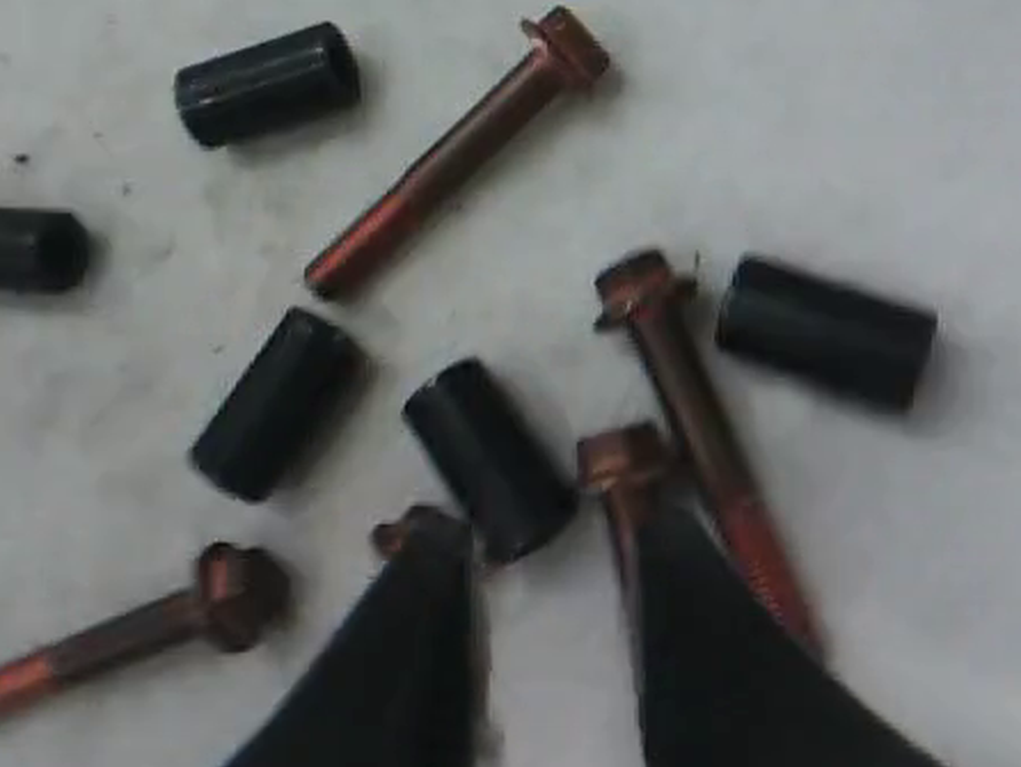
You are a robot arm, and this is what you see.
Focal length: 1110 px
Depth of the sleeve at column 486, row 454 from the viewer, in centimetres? 20.2 cm
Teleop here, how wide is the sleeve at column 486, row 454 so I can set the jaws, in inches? 0.7 in
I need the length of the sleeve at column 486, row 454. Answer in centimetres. 3.7 cm
